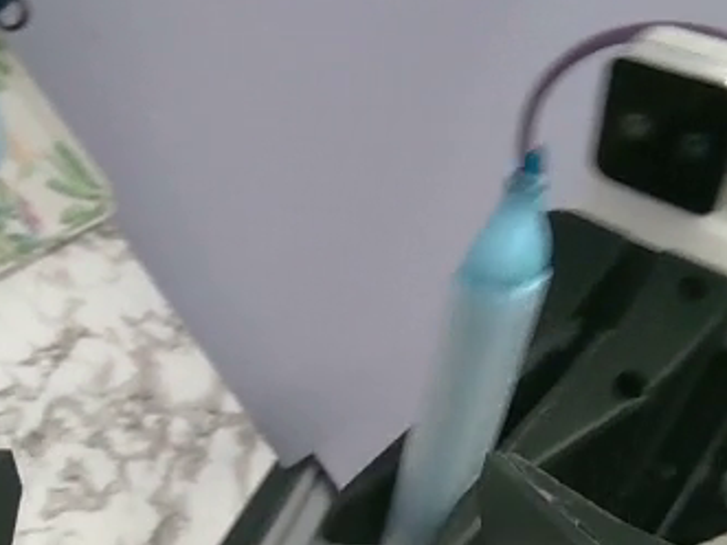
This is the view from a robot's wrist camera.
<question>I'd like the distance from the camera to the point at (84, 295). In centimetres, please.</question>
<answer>71.7 cm</answer>
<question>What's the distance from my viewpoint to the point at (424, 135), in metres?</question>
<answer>0.821 m</answer>
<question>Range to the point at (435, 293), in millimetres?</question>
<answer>845 mm</answer>
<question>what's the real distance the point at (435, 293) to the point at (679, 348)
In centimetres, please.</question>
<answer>62.6 cm</answer>
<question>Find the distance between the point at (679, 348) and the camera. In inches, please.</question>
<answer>8.6 in</answer>
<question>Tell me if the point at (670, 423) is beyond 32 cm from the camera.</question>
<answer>nope</answer>
